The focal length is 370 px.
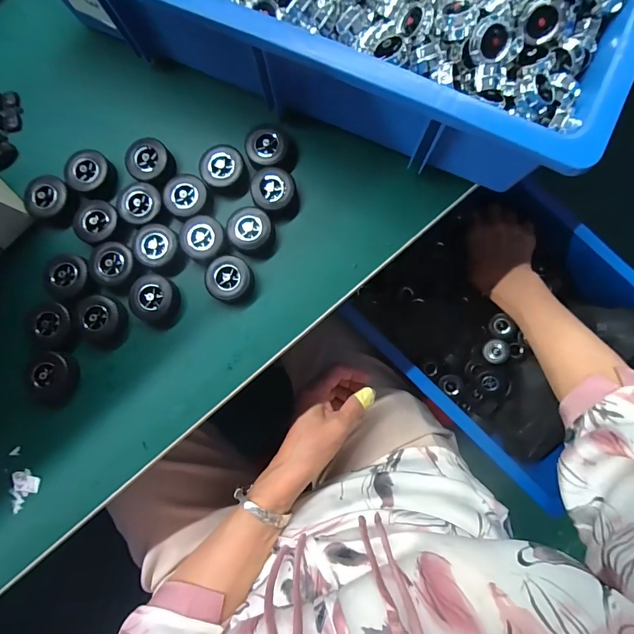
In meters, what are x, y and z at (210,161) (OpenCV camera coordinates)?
(-0.088, -0.129, 0.307)

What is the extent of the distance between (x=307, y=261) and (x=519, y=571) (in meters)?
0.274

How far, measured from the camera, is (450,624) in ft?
0.739

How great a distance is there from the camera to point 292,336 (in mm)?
307

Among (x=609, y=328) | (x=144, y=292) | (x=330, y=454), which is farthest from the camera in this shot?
(x=609, y=328)

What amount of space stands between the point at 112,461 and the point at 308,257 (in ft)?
0.750

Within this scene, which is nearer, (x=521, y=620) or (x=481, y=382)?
(x=521, y=620)

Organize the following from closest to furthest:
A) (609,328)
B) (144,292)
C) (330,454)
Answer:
(144,292)
(330,454)
(609,328)

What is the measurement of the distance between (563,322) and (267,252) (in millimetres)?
340

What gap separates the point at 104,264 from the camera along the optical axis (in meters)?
0.301

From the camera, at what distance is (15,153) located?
0.329m

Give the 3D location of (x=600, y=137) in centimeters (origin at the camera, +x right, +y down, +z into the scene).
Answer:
(16.8, -10.6, 22.0)

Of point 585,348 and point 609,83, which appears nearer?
point 609,83

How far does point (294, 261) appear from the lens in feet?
1.033

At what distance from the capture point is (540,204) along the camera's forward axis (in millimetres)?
502

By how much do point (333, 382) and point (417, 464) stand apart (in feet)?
0.452

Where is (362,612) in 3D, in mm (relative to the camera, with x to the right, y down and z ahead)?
(30, 196, 245)

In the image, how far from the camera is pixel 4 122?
0.329 m

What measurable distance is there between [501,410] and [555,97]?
16.45 inches

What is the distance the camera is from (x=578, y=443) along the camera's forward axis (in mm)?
341

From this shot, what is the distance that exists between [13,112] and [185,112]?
0.482 ft

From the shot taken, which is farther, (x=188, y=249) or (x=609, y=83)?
(x=188, y=249)

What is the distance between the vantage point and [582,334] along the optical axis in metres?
0.403
